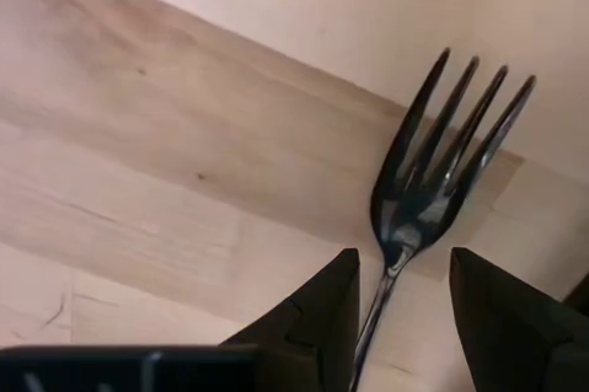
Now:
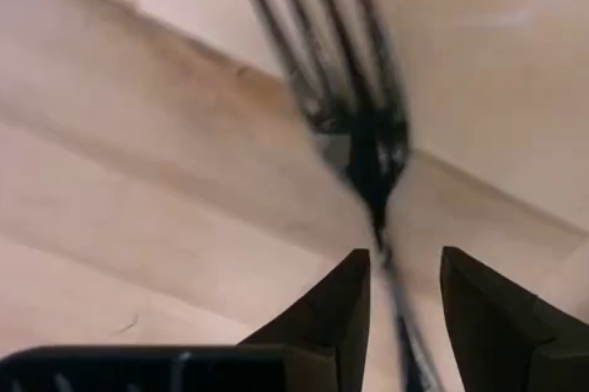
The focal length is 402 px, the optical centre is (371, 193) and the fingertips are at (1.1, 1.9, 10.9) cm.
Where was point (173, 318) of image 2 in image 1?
[100, 299]
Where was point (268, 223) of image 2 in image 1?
[177, 173]
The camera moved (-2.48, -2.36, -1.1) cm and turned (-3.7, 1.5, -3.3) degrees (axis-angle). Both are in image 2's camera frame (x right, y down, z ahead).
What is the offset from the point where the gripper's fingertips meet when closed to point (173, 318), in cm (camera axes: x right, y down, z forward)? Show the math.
Same point in image 1: (100, 299)
Lens distortion: small
With the camera's turn undone = (100, 299) rotated by (3.7, -1.5, 3.3) degrees = (83, 257)
Parallax in x = 83 - 173 = -90 px
Pixels from centre = 83 - 371 = -288 px
Depth = (focal length * move right - pixels from centre * move ahead) / parallax = (402 * (-2.48) - (-288) * (-1.1)) / (-90) = (-996.96 - 316.8) / (-90) = -1313.76 / (-90) = 14.6 cm
Right of the camera = (x - centre x) * depth / focal length = (173 - 371) * 14.6 / 402 = -7.2 cm
Down from the camera = (y - centre y) * depth / focal length = (318 - 193) * 14.6 / 402 = 4.5 cm
From the fingertips = (right, down, depth) - fingertips = (-7.2, 4.5, 14.6) - (1.1, 1.9, 10.9) = (-8.3, 2.6, 3.7) cm
Between the fingers? no
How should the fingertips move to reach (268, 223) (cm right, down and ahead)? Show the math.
Same point in image 1: (177, 173)
Lens distortion: small
With the camera's turn undone = (177, 173) rotated by (3.7, -1.5, 3.3) degrees = (165, 135)
Parallax in x = 165 - 268 = -103 px
Pixels from centre = 165 - 371 = -206 px
Depth = (focal length * move right - pixels from centre * move ahead) / parallax = (402 * (-2.48) - (-206) * (-1.1)) / (-103) = (-996.96 - 226.6) / (-103) = -1223.56 / (-103) = 11.9 cm
Right of the camera = (x - centre x) * depth / focal length = (268 - 371) * 11.9 / 402 = -3.0 cm
Down from the camera = (y - centre y) * depth / focal length = (223 - 193) * 11.9 / 402 = 0.9 cm
From the fingertips = (right, down, depth) - fingertips = (-3.0, 0.9, 11.9) - (1.1, 1.9, 10.9) = (-4.1, -1.0, 1.0) cm
Between the fingers? maybe
